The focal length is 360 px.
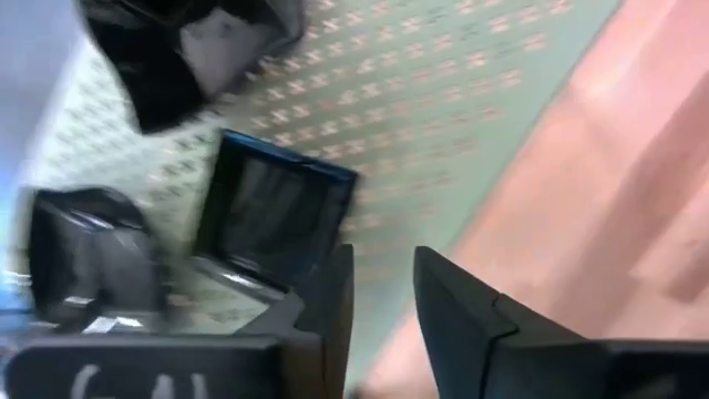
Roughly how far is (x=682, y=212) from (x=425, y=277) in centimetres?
26.8

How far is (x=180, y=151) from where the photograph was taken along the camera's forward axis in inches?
7.40

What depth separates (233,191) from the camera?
0.166m

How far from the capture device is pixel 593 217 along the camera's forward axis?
0.878ft

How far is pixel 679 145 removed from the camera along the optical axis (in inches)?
9.91

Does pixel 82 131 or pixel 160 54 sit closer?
pixel 160 54

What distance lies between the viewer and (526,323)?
62 mm

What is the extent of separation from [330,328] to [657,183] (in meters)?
0.297

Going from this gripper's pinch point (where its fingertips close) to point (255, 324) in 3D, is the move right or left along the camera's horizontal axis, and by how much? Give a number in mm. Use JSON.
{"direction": "left", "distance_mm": 27}

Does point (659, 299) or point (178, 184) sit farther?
point (659, 299)

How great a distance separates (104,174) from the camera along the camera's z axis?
0.660 ft

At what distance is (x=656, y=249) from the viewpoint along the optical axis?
0.257 meters

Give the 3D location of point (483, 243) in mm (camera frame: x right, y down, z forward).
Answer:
(102, 33, 290)

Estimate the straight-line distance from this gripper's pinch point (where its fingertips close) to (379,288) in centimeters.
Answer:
5.0

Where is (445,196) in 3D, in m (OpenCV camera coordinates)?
(0.036, -0.002, 0.148)

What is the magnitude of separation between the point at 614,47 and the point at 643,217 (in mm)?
127

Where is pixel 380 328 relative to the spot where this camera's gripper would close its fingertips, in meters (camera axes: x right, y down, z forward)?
(0.000, 0.036, 0.046)

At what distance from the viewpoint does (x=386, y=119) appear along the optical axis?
0.154 metres

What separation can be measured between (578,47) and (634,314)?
0.226 meters

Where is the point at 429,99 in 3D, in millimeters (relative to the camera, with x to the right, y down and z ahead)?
(30, -43, 149)

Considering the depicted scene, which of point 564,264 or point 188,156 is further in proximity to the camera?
point 564,264

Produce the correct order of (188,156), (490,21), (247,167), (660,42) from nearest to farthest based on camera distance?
1. (490,21)
2. (247,167)
3. (188,156)
4. (660,42)

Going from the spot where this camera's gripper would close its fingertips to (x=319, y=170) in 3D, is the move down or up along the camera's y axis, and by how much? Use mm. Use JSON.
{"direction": "up", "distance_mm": 33}

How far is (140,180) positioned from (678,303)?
0.364m

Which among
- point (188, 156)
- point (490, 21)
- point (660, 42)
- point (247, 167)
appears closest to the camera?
point (490, 21)

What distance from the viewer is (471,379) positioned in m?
0.068

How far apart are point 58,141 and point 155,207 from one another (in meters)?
0.080
